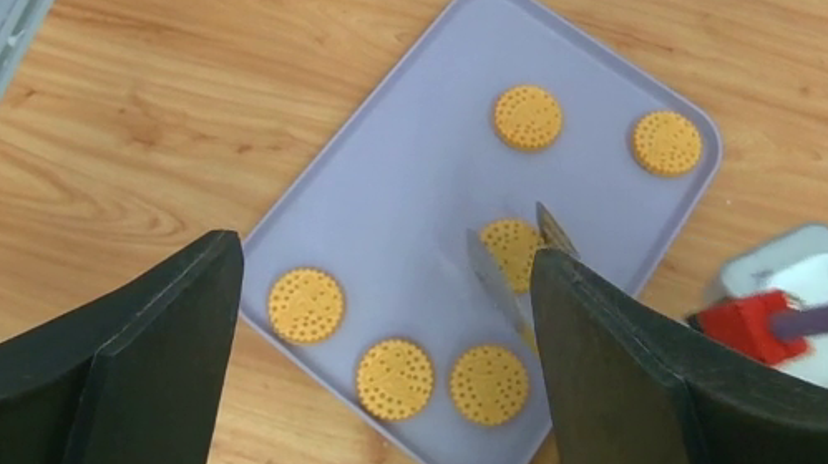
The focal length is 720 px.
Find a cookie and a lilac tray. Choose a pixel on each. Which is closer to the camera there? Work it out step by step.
Cookie: pixel (397, 367), depth ≈ 43.7 cm
Lilac tray: pixel (417, 176), depth ≈ 49.0 cm
Comparison: 43.7 < 49.0
Closer: cookie
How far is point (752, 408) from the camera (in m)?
0.069
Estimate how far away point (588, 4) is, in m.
0.546
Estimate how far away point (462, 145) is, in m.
0.499
